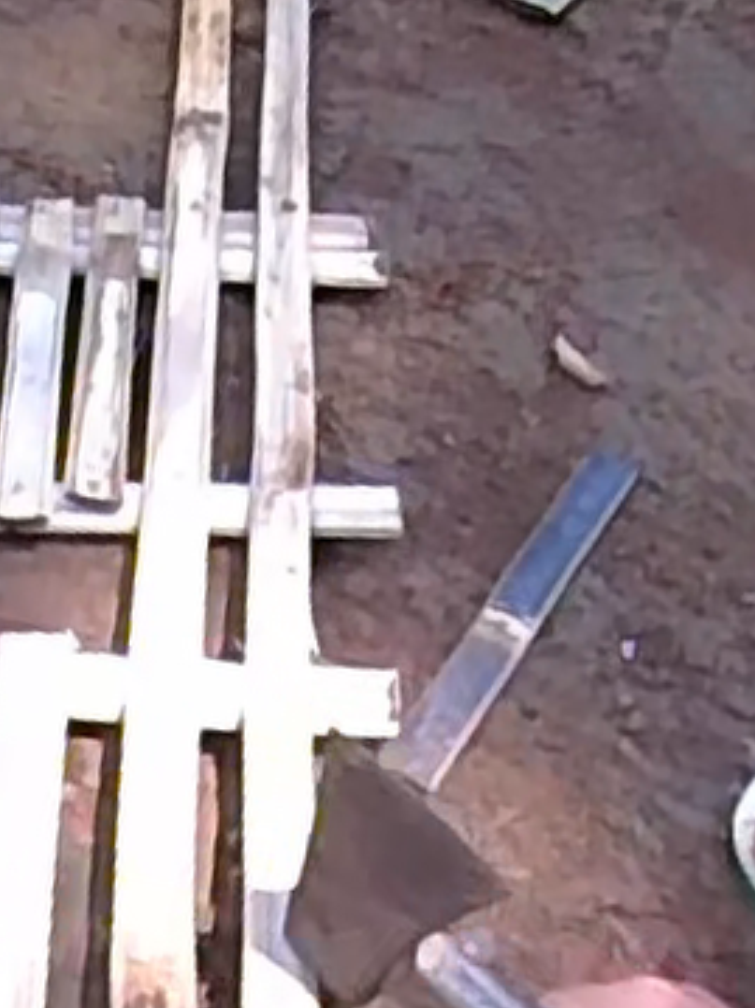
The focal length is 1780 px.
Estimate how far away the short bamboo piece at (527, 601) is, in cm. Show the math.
Opposite edges: (621, 454), (406, 778)
Real span ≈ 17.0 cm
Span in pixels = √((621 - 406)² + (778 - 454)²) = 389 px
Depth = focal length × real span / span in pixels = 1780 × 17.0 / 389 = 77.8 cm
